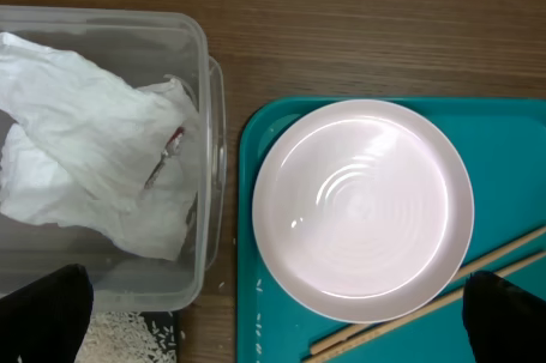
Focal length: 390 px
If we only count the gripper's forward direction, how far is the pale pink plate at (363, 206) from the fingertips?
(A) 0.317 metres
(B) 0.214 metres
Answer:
B
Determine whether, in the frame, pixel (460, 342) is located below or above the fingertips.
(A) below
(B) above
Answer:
A
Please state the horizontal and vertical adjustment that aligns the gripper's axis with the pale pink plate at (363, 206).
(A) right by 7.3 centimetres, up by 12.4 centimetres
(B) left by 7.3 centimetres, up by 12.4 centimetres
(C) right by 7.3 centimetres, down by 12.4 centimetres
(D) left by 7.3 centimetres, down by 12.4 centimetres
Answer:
C
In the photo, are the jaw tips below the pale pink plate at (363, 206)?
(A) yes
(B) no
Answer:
A
